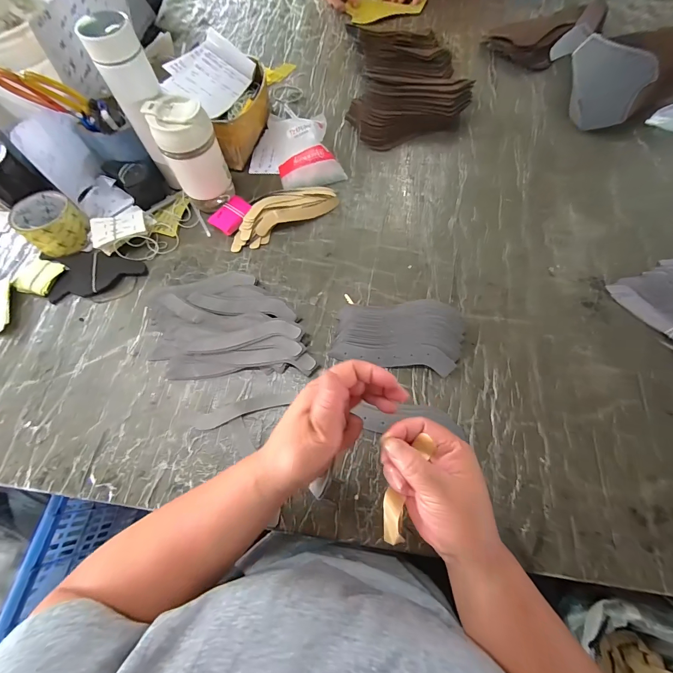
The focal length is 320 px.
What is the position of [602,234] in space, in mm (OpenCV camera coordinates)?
(430, -165, 522)

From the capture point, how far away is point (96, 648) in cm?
21.6

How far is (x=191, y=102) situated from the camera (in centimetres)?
44.1

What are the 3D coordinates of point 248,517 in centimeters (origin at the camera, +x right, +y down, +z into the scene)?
(-7.3, 14.9, 26.6)

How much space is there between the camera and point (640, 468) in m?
0.381

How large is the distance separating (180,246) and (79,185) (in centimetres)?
21.3

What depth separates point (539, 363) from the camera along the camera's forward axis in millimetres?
440

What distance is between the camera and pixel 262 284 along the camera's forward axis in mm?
505

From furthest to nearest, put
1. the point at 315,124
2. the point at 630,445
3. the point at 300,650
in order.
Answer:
the point at 315,124, the point at 630,445, the point at 300,650

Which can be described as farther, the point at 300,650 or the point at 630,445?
the point at 630,445

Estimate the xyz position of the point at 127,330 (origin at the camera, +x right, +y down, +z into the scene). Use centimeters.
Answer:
(-31.1, -0.9, 48.2)

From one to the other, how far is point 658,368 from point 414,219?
397 millimetres

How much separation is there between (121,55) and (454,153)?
1.750 ft

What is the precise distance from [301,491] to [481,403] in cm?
25.2

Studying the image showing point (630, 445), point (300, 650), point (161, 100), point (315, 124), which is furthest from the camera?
point (315, 124)

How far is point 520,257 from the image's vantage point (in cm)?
51.1

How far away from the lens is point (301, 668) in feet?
0.645

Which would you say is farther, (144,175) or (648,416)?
(144,175)

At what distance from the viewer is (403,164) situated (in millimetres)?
605

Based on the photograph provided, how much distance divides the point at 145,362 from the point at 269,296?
0.200 metres

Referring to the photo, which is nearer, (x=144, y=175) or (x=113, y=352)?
(x=113, y=352)

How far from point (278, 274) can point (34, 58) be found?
453 millimetres

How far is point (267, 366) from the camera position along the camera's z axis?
44.7 cm
